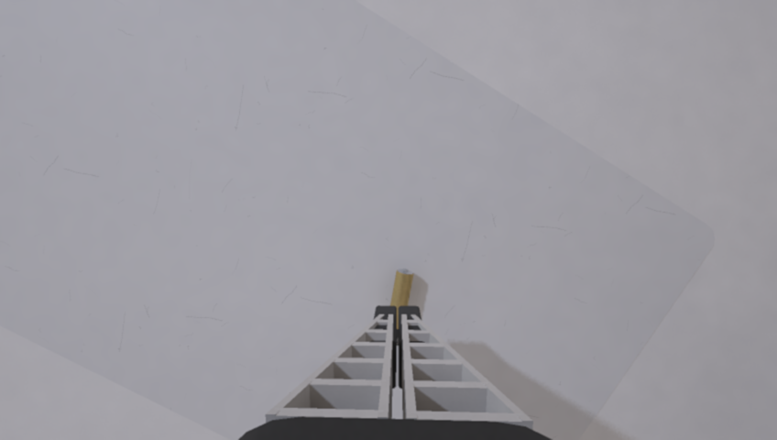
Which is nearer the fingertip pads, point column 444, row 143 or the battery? The battery
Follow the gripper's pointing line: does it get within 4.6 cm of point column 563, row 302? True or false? False
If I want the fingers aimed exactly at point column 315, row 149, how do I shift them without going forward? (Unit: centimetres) 4.8 cm left; 8.8 cm up
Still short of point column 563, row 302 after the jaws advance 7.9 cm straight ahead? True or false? False
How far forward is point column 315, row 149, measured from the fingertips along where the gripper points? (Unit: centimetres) 3.5 cm
